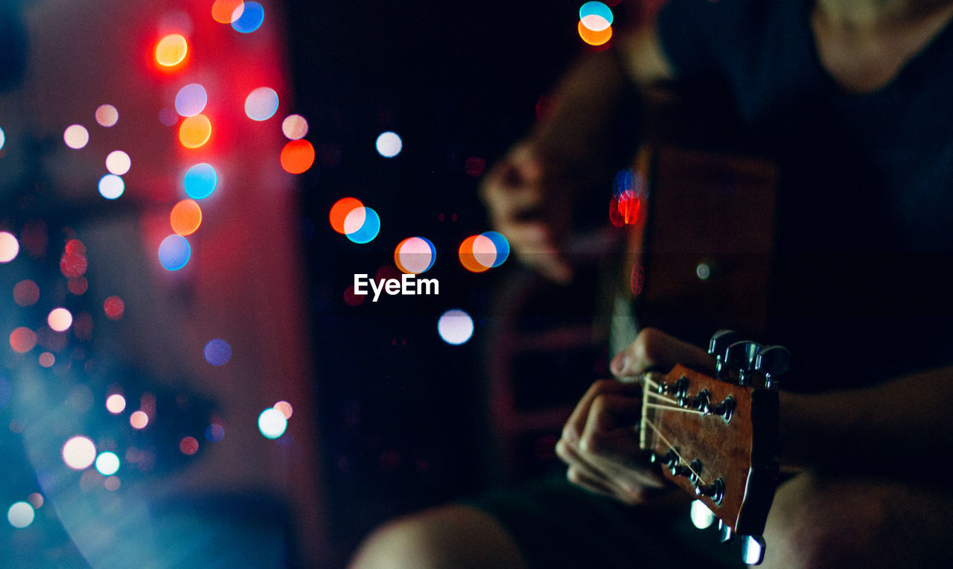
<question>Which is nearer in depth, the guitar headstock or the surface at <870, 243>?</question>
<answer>Pretty sure it's the guitar headstock.</answer>
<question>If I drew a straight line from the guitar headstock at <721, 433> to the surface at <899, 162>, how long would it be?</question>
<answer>approx 28.7 cm</answer>
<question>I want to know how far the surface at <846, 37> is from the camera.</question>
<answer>Close to 42.9 cm.</answer>
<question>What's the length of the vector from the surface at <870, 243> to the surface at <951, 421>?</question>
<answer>~16.0 cm</answer>
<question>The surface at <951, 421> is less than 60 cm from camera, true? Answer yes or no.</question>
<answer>yes</answer>
